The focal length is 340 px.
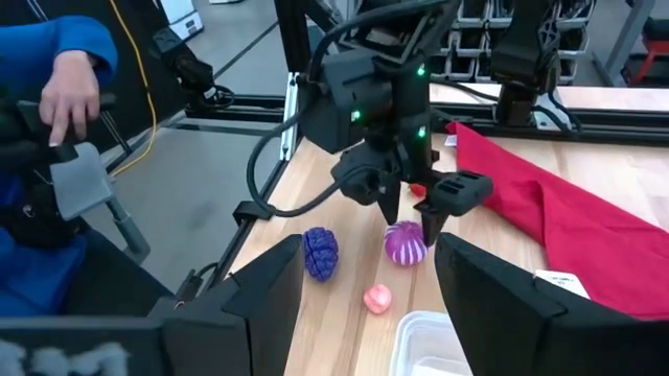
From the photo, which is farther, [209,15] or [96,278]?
[209,15]

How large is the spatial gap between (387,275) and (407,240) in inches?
1.98

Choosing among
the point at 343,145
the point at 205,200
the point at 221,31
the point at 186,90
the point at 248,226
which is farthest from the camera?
the point at 221,31

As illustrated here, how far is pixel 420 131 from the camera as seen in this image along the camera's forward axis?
329 mm

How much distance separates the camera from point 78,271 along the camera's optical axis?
0.712 m

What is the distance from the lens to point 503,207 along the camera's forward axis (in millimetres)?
430

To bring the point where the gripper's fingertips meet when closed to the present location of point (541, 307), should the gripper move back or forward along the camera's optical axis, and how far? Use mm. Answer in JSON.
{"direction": "back", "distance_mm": 49}

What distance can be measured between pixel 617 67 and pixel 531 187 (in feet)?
8.038

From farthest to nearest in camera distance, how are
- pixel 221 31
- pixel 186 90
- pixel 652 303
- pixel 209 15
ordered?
pixel 209 15 → pixel 221 31 → pixel 186 90 → pixel 652 303

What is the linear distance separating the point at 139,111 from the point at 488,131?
227.5 cm

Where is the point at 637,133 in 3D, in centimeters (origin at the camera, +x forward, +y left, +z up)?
(51.1, -46.1, 8.7)

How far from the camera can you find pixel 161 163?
79.67 inches

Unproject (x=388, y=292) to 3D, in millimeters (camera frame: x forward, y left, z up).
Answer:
(361, -56, -111)

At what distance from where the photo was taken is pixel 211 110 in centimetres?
69.3

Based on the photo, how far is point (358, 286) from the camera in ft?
1.294

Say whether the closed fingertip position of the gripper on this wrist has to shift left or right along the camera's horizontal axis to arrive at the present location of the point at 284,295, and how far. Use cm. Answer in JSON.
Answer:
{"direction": "left", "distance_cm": 2.3}

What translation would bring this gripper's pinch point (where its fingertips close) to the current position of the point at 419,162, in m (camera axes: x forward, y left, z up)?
(0.234, -0.075, 0.046)

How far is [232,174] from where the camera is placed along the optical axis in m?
1.875

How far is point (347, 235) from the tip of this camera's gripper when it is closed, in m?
0.343

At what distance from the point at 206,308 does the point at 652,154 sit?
2.186ft

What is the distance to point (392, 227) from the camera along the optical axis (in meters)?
0.405

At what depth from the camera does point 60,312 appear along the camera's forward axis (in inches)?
25.25

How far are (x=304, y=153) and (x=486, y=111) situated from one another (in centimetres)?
32.8

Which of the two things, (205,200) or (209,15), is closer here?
(205,200)

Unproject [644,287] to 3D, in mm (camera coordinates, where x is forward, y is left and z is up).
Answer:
(349, -323, -103)

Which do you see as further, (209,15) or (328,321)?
(209,15)

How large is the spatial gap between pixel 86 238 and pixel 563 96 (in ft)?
3.406
